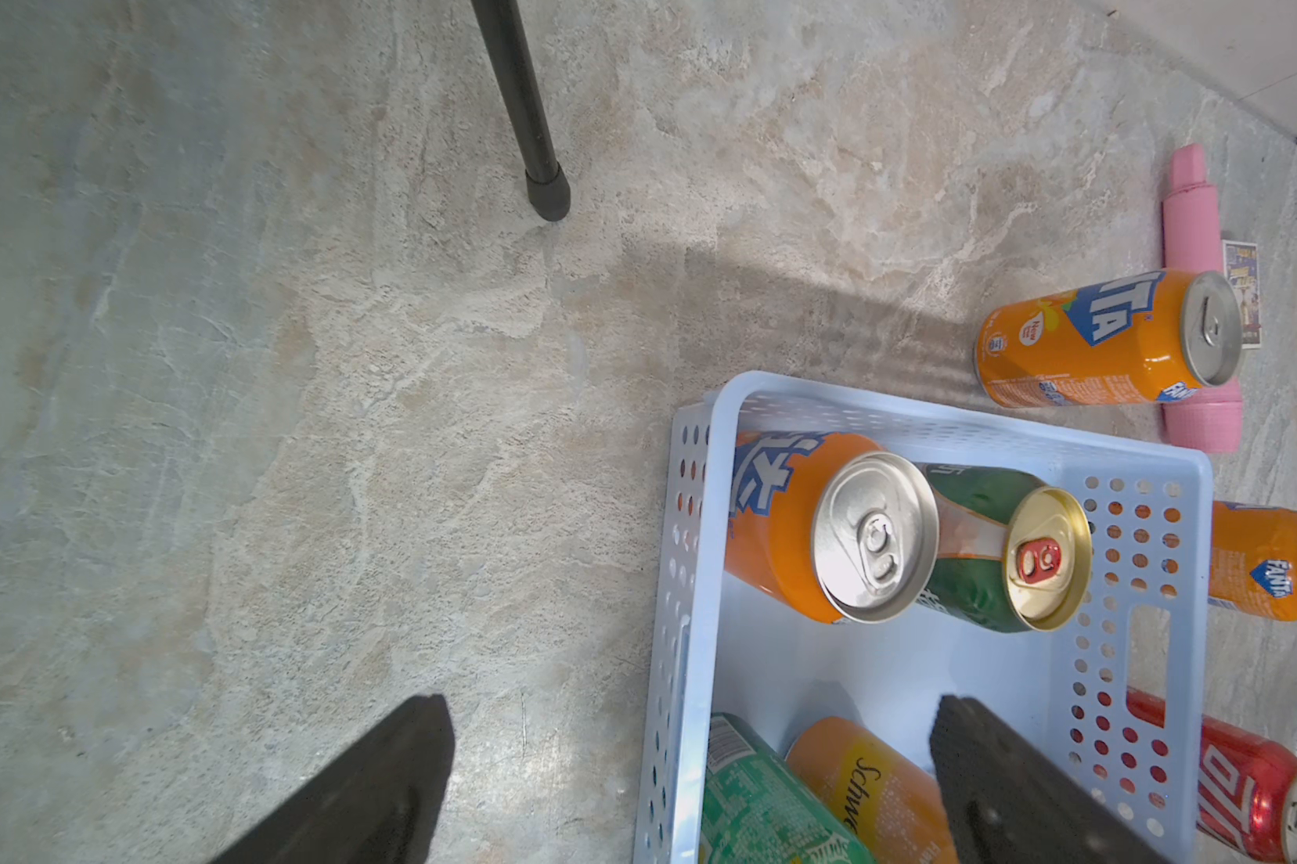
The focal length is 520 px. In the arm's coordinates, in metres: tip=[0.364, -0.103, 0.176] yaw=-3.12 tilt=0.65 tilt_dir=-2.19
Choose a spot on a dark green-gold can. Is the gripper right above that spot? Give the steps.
Dark green-gold can: pixel (1010, 578)
Spot straight below the gripper: (548, 549)
Error right in the picture ~ 0.155 m
Error up in the picture ~ -0.004 m
Picture right, in the arm's axes = (cos(yaw), sin(yaw)) = (cos(-3.12), sin(-3.12)) = (-1.000, -0.022)
Picture up, in the arm's axes = (-sin(yaw), cos(yaw)) = (0.022, -1.000)
Move = error right * picture right + error up * picture up = 0.155 * (-1.000, -0.022) + (-0.004) * (0.022, -1.000) = (-0.155, 0.001) m
New position = tip + move = (0.364, -0.103) + (-0.155, 0.001) = (0.209, -0.102) m
Distance to move = sqrt((-0.155)**2 + 0.001**2) = 0.155 m
Lined up (within 0.02 m)? 0.155 >= 0.02, so no
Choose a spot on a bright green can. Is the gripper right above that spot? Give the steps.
Bright green can: pixel (765, 822)
Spot straight below the gripper: (548, 549)
Error right in the picture ~ 0.066 m
Error up in the picture ~ -0.087 m
Picture right, in the arm's axes = (cos(yaw), sin(yaw)) = (cos(-3.12), sin(-3.12)) = (-1.000, -0.022)
Picture up, in the arm's axes = (-sin(yaw), cos(yaw)) = (0.022, -1.000)
Move = error right * picture right + error up * picture up = 0.066 * (-1.000, -0.022) + (-0.087) * (0.022, -1.000) = (-0.068, 0.086) m
New position = tip + move = (0.364, -0.103) + (-0.068, 0.086) = (0.296, -0.017) m
Distance to move = sqrt((-0.068)**2 + 0.086**2) = 0.110 m
Lined up (within 0.02 m)? 0.110 >= 0.02, so no
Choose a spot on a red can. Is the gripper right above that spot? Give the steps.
Red can: pixel (1260, 797)
Spot straight below the gripper: (548, 549)
Error right in the picture ~ 0.384 m
Error up in the picture ~ -0.147 m
Picture right, in the arm's axes = (cos(yaw), sin(yaw)) = (cos(-3.12), sin(-3.12)) = (-1.000, -0.022)
Picture up, in the arm's axes = (-sin(yaw), cos(yaw)) = (0.022, -1.000)
Move = error right * picture right + error up * picture up = 0.384 * (-1.000, -0.022) + (-0.147) * (0.022, -1.000) = (-0.387, 0.139) m
New position = tip + move = (0.364, -0.103) + (-0.387, 0.139) = (-0.023, 0.036) m
Distance to move = sqrt((-0.387)**2 + 0.139**2) = 0.411 m
Lined up (within 0.02 m)? 0.411 >= 0.02, so no
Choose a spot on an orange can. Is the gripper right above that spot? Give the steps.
Orange can: pixel (1130, 340)
Spot straight below the gripper: (548, 549)
Error right in the picture ~ 0.269 m
Error up in the picture ~ 0.092 m
Picture right, in the arm's axes = (cos(yaw), sin(yaw)) = (cos(-3.12), sin(-3.12)) = (-1.000, -0.022)
Picture up, in the arm's axes = (-sin(yaw), cos(yaw)) = (0.022, -1.000)
Move = error right * picture right + error up * picture up = 0.269 * (-1.000, -0.022) + 0.092 * (0.022, -1.000) = (-0.267, -0.098) m
New position = tip + move = (0.364, -0.103) + (-0.267, -0.098) = (0.097, -0.201) m
Distance to move = sqrt((-0.267)**2 + (-0.098)**2) = 0.284 m
Lined up (within 0.02 m)? 0.284 >= 0.02, so no
